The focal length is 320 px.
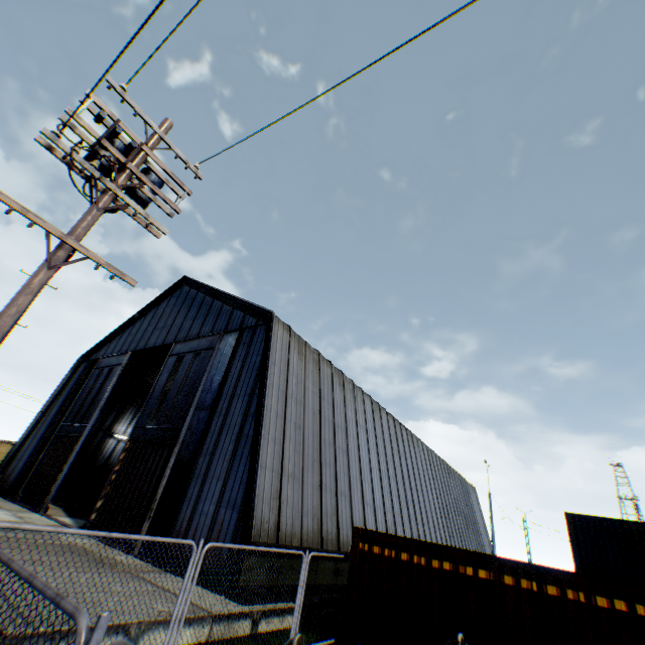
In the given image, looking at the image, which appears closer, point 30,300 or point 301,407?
point 30,300

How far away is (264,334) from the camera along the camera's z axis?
1648cm

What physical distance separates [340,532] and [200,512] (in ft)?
20.8

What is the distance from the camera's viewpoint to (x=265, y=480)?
11961mm

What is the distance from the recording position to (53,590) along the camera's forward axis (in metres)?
2.28

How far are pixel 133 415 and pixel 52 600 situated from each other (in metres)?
35.4

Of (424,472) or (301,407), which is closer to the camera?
(301,407)

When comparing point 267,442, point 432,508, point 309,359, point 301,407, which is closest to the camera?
point 267,442

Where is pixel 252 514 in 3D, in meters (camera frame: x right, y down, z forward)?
(-2.35, 6.45, 10.83)

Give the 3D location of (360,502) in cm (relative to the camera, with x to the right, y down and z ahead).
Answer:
(204, 971, 1741)

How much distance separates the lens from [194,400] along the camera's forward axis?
16281 millimetres

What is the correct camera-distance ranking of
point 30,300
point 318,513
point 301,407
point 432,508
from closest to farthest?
point 30,300 < point 318,513 < point 301,407 < point 432,508

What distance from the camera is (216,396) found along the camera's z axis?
1558 cm

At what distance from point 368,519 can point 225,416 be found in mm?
9835

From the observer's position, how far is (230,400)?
15148 millimetres

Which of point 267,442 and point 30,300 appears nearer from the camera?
point 30,300

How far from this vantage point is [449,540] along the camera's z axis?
28.7 meters

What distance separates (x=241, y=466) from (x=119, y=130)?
37.4ft

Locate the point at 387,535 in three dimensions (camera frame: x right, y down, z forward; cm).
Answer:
(200, 657, 994)

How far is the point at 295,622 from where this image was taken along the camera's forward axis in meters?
8.15

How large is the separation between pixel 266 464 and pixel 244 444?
4.72 feet

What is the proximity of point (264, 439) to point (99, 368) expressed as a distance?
2002 centimetres

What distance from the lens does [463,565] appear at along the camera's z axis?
28.3 feet
